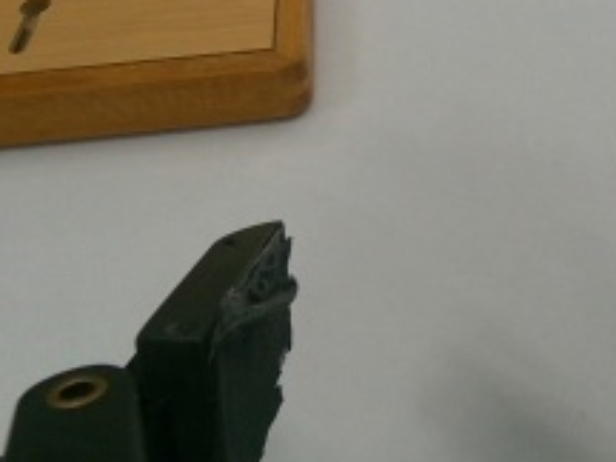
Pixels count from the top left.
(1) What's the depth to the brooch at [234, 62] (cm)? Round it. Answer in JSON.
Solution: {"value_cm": null}
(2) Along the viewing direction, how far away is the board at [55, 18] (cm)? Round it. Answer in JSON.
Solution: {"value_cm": 21}
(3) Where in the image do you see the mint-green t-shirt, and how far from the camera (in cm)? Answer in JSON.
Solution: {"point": null, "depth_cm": null}
